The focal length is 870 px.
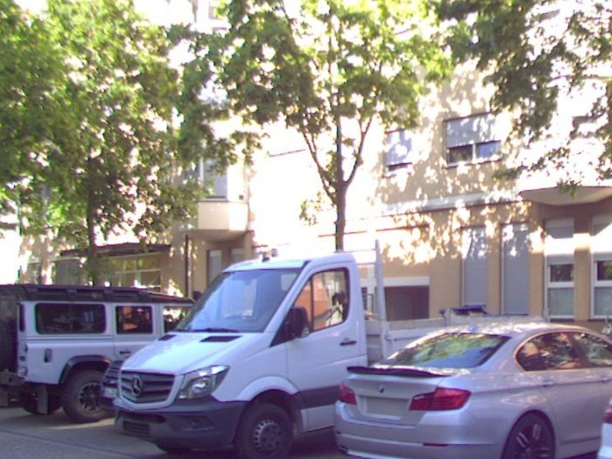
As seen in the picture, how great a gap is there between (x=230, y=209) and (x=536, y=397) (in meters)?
23.3

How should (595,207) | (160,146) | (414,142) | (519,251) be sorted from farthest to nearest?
1. (160,146)
2. (414,142)
3. (519,251)
4. (595,207)

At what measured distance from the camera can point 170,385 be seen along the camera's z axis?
9266 mm

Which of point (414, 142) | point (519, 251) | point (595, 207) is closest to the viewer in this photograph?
point (595, 207)

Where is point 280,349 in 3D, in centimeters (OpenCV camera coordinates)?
(-25, 126, 951)

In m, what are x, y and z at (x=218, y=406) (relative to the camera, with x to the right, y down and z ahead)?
(-0.86, 1.74, 8.98)

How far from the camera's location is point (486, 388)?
7304 millimetres

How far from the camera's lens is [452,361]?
26.2 ft

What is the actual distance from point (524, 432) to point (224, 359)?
3.21 metres

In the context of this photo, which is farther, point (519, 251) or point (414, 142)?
point (414, 142)

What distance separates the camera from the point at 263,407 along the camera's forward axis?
9.32 m

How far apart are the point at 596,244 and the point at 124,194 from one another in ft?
48.0

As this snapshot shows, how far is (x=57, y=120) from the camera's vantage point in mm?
23006

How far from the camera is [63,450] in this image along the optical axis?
1131cm

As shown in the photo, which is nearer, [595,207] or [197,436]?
[197,436]

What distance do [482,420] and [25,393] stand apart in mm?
9119

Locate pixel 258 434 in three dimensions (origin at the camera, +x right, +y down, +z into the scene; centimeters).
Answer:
(-48, 209, 924)

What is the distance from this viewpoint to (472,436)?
7.15m

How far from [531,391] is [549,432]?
1.42 feet

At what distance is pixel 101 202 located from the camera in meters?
27.8

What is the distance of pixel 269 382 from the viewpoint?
9.34m

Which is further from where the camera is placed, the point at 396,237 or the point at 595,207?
the point at 396,237

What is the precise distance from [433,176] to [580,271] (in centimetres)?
554
